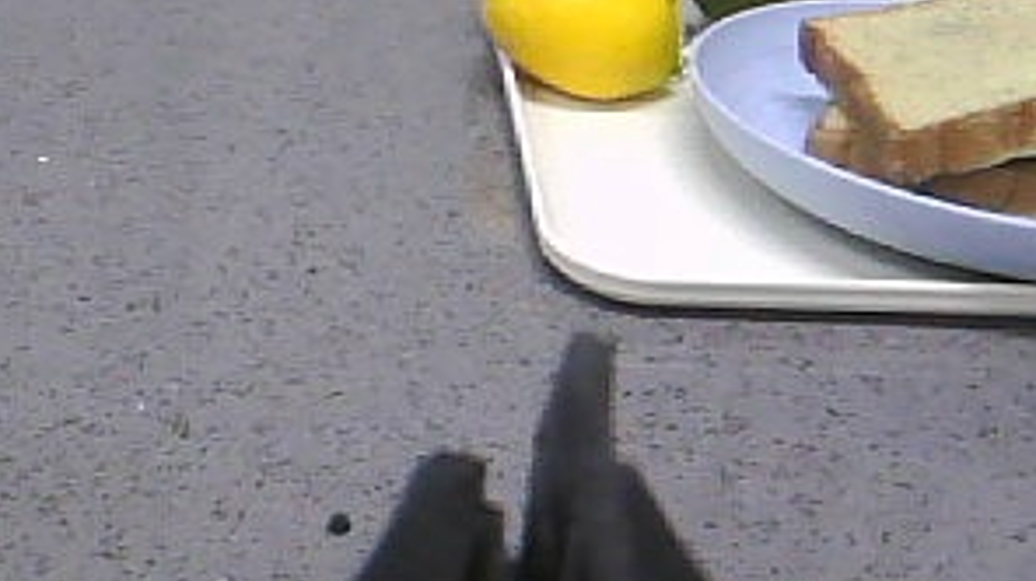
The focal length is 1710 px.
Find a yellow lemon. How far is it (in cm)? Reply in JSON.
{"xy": [579, 15], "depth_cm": 62.2}
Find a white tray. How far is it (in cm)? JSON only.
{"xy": [649, 215], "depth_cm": 57.3}
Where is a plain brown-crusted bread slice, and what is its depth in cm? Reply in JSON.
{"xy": [974, 78], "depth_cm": 55.6}
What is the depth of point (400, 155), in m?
0.601
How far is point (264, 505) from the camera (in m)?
0.417
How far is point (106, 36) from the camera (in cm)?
67.1
